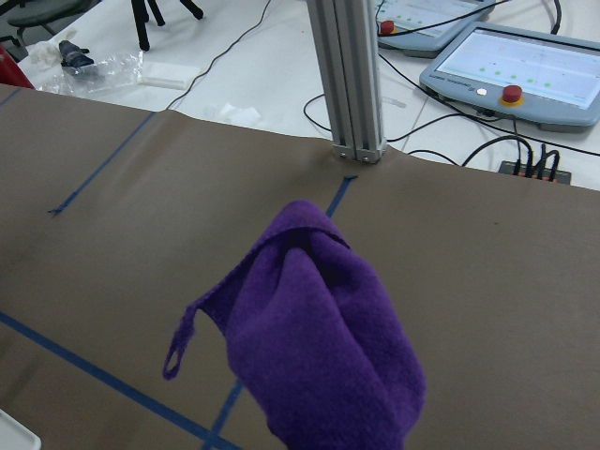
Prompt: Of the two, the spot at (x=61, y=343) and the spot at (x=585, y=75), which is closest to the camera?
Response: the spot at (x=61, y=343)

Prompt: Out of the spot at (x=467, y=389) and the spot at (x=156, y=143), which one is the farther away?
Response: the spot at (x=156, y=143)

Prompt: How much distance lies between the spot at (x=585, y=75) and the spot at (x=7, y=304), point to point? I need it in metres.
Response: ~0.924 m

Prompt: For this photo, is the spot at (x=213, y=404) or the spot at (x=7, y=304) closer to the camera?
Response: the spot at (x=213, y=404)

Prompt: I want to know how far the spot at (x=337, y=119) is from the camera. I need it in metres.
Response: ~0.540 m

